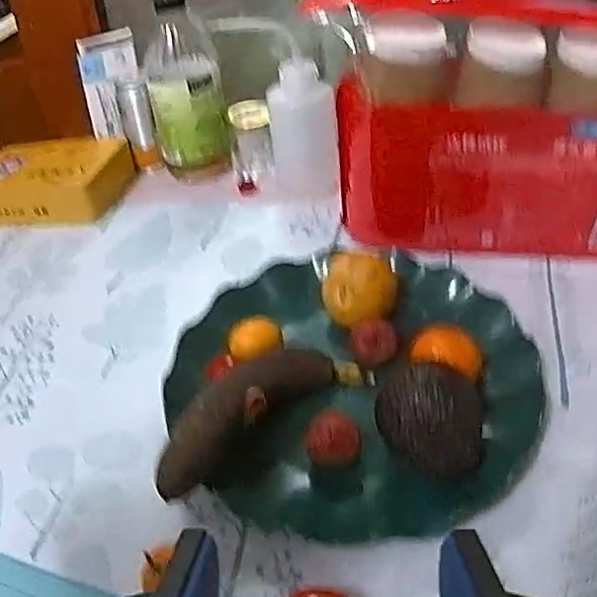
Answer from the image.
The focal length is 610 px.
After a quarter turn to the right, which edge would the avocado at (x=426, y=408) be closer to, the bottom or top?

bottom

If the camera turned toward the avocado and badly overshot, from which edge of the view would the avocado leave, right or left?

left

